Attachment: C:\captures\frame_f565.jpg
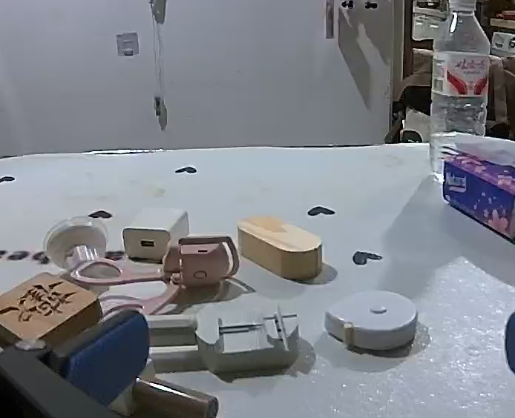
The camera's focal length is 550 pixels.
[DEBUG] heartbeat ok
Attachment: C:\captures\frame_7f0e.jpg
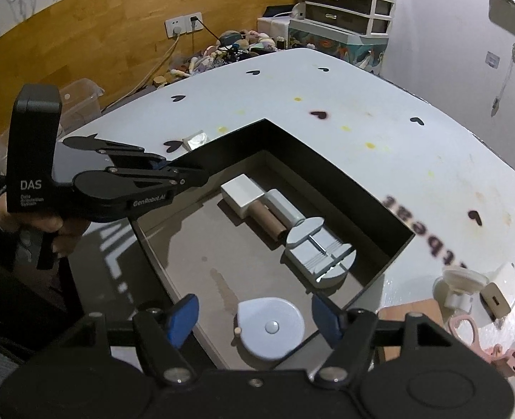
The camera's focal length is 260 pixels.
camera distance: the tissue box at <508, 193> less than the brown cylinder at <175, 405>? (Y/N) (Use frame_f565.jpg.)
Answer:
N
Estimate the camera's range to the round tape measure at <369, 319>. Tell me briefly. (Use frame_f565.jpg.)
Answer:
Maybe 33.6 centimetres.
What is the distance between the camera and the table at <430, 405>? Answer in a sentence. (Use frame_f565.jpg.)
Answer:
It's roughly 27.6 centimetres from the lens.
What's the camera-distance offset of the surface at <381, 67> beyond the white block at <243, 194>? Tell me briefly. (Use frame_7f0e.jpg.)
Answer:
75.3 centimetres.
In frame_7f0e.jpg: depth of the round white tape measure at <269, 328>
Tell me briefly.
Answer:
Depth: 19.3 centimetres.
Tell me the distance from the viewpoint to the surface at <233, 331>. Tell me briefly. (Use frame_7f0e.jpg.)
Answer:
20.7 centimetres or so.
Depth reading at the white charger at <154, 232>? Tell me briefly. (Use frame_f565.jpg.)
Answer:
About 46.4 centimetres.
